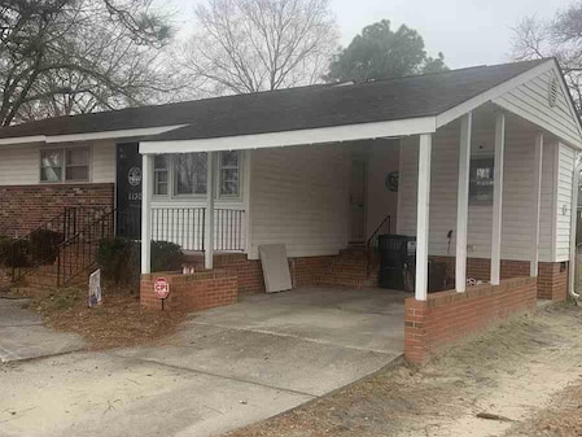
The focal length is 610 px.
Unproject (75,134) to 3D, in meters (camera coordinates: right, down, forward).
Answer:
(-4.66, -1.82, 13.21)

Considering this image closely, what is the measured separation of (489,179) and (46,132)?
10002mm

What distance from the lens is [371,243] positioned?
13.5m

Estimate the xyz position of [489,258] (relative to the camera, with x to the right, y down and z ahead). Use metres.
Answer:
(3.51, 0.71, 11.01)

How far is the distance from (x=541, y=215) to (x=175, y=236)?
6769mm

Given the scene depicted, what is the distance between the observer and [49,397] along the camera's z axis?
5.03 meters

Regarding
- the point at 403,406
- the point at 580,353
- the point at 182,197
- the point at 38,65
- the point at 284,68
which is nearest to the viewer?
the point at 403,406

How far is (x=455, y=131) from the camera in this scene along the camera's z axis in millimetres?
11214

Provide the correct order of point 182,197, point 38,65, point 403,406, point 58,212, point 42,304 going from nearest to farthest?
point 403,406 → point 42,304 → point 182,197 → point 58,212 → point 38,65

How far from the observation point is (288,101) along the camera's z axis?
10.7 meters

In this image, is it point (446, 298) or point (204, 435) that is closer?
point (204, 435)

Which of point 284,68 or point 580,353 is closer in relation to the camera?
point 580,353

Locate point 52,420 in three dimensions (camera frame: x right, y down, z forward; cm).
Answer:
(-177, 150, 447)

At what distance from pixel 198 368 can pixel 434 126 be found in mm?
3331

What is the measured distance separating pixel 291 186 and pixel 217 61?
29.3m

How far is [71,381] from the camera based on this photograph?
18.0 feet

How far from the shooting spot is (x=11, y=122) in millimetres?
28920

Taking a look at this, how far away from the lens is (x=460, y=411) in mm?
5054

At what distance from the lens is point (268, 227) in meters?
11.0

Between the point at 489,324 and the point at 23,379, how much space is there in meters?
5.75

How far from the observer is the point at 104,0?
1157 cm

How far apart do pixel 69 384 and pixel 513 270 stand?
804 centimetres
